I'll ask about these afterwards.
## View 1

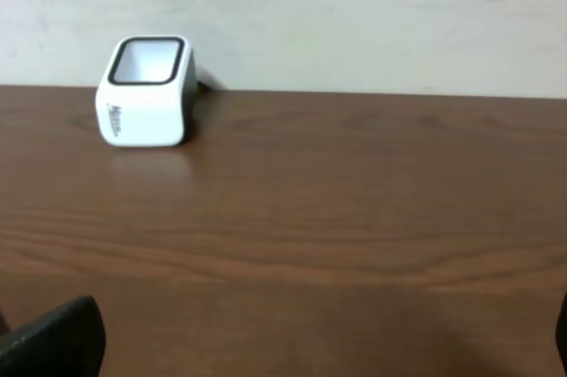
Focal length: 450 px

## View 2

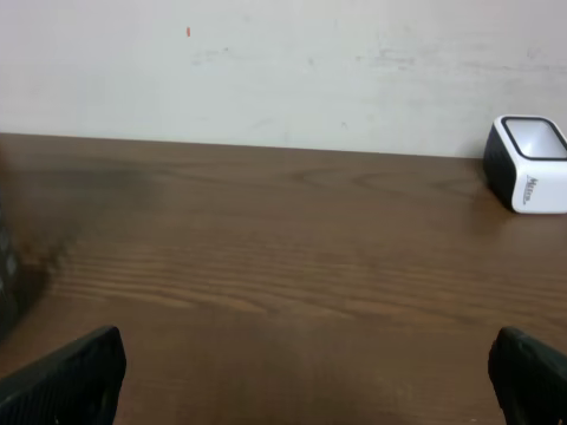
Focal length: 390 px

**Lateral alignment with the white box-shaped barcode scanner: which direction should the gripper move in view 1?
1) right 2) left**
2)

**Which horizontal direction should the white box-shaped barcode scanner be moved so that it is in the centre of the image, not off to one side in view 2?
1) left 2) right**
1)

